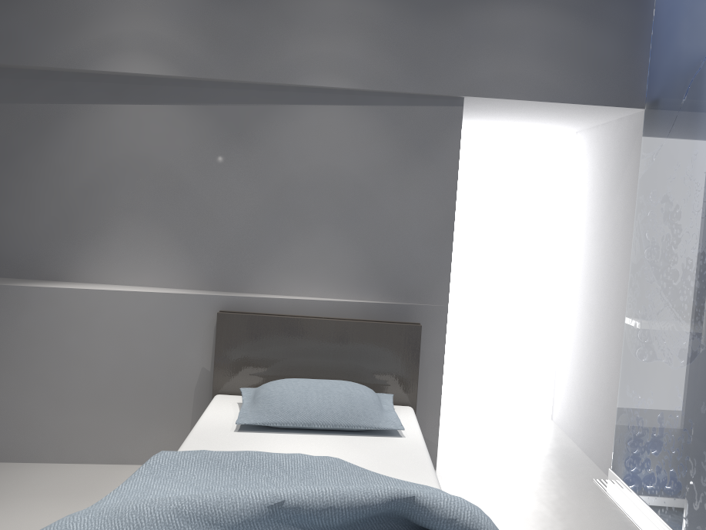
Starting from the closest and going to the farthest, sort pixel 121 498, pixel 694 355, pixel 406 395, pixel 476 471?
pixel 121 498
pixel 694 355
pixel 406 395
pixel 476 471

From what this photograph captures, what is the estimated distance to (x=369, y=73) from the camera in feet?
11.5

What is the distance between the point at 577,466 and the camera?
12.9ft

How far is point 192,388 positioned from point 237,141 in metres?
1.31

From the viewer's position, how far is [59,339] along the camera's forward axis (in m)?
3.41

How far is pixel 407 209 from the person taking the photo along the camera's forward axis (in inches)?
142

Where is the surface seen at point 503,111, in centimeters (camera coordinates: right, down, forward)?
(87, -89, 395)

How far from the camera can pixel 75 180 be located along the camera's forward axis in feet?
11.7

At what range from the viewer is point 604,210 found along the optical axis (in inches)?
161

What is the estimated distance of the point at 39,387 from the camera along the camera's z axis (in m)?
3.42

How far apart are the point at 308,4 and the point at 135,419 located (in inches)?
90.4

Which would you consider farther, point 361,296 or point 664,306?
point 361,296

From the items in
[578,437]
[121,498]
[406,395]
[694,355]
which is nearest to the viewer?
[121,498]

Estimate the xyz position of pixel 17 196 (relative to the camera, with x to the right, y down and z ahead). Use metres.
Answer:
(-1.77, -0.36, 3.57)

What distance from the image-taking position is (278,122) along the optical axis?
3.56m

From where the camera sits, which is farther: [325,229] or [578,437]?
[578,437]

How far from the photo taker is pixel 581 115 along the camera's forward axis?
12.8ft

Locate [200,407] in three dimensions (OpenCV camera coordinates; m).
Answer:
(-0.79, 0.74, 3.53)

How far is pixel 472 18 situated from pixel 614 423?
2.30 metres

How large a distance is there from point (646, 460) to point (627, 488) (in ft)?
0.86

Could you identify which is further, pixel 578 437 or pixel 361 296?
pixel 578 437

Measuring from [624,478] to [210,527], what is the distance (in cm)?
248

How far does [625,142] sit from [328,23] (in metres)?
1.78
